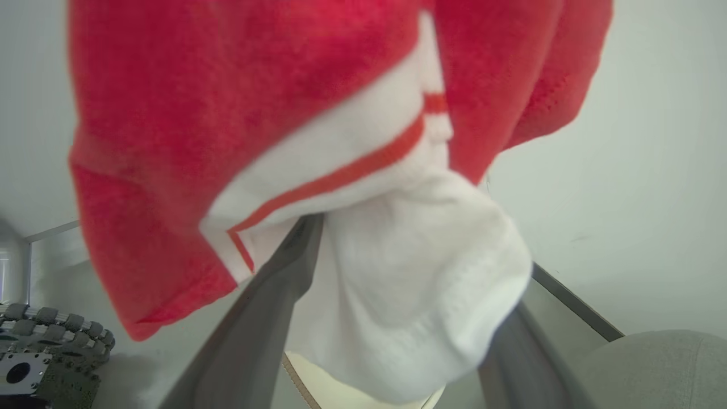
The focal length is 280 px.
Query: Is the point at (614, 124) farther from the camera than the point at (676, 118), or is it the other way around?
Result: The point at (614, 124).
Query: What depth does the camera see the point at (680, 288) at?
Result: 541 mm.
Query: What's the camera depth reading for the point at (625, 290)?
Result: 625 mm.
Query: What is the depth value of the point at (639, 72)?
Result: 480 mm.
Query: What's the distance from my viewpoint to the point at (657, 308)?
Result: 584 mm.
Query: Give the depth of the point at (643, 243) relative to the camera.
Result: 567 mm.
